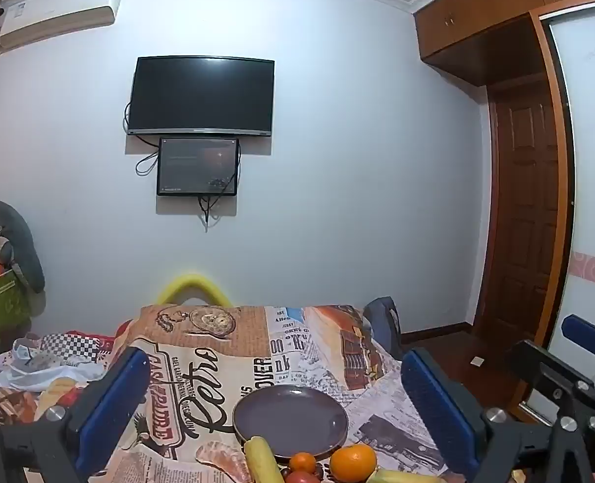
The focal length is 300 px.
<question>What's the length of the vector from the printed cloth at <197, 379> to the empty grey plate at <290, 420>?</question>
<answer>~0.22 m</answer>
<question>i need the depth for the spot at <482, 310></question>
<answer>~2.04 m</answer>
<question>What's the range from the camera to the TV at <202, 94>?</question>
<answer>~1.33 m</answer>
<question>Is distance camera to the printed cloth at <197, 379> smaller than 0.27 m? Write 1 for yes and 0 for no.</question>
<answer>0</answer>
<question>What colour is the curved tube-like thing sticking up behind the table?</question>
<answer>It is bright yellow.</answer>
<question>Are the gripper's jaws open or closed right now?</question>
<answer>The jaws are wide open.</answer>
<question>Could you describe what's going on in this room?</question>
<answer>A table covered with a newspaper-style printed cloth holds a round plate and some fruit along its near edge. Behind it, two screens hang one above the other on a plain wall, and a wooden door stands to the right. Gripper parts reach in from both sides of the view.</answer>
